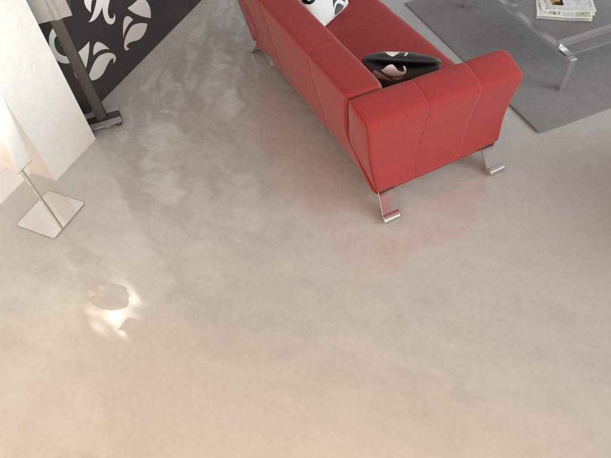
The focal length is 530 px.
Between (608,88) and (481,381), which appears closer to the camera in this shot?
(481,381)

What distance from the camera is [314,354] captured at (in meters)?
2.45

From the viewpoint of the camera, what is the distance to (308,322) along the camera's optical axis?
8.39ft

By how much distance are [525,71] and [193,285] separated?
264cm

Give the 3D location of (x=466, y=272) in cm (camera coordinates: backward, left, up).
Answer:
(-267, -82, -22)

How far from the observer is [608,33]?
3.34m

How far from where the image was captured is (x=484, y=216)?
2.88 metres

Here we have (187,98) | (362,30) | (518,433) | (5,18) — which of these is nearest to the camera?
(518,433)

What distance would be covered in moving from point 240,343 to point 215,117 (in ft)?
5.48

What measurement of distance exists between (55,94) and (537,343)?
2906 millimetres

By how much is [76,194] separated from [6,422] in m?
1.36

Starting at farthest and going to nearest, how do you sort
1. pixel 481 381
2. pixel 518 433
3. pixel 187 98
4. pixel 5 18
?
pixel 187 98
pixel 5 18
pixel 481 381
pixel 518 433

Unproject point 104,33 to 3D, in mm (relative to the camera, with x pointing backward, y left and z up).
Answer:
(-3565, 1353, 1321)

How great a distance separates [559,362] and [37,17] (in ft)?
10.4

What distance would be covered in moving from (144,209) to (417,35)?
6.47 ft

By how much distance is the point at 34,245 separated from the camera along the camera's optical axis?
2957mm

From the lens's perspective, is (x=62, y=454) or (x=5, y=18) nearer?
(x=62, y=454)

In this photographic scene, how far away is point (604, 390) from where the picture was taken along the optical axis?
2266 millimetres

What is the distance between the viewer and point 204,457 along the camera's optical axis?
220cm

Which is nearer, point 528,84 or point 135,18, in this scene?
point 528,84

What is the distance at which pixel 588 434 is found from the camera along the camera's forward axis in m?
2.16

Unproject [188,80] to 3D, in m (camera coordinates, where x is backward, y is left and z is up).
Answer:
(-3.81, 0.84, 1.07)

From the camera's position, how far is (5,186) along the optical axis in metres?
3.17
